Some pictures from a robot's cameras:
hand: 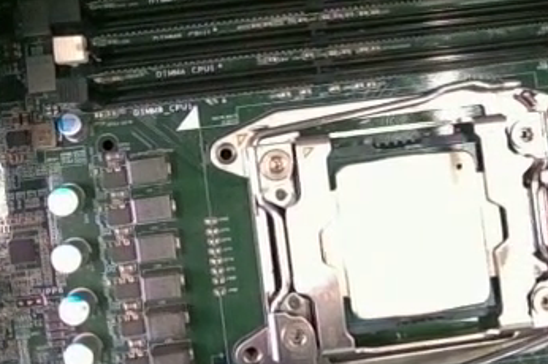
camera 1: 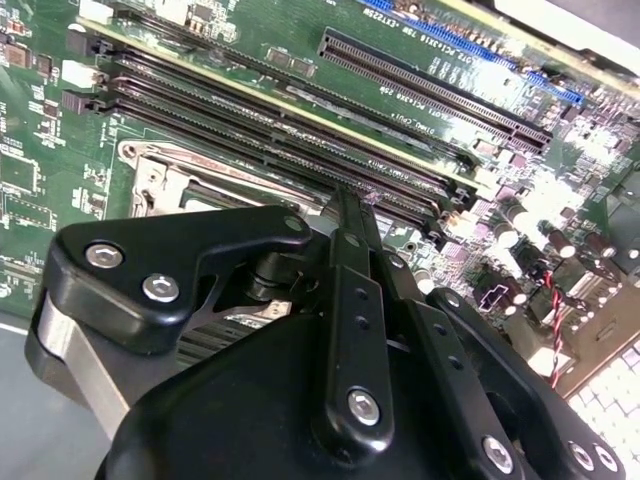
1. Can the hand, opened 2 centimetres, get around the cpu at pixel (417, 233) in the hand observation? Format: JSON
{"answer": false}
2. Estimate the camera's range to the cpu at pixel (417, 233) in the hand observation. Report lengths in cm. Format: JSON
{"answer_cm": 16.7}
